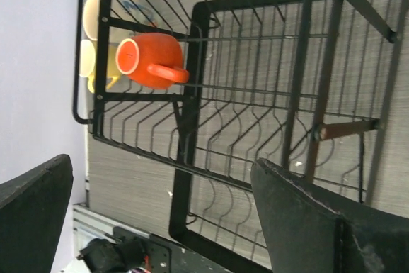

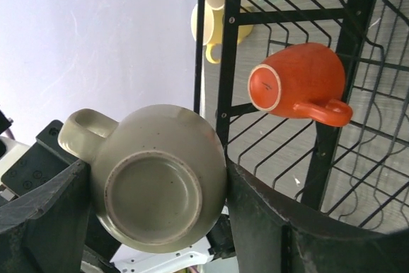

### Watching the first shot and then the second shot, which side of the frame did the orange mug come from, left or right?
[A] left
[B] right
[A]

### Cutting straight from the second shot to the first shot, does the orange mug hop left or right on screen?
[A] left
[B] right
[A]

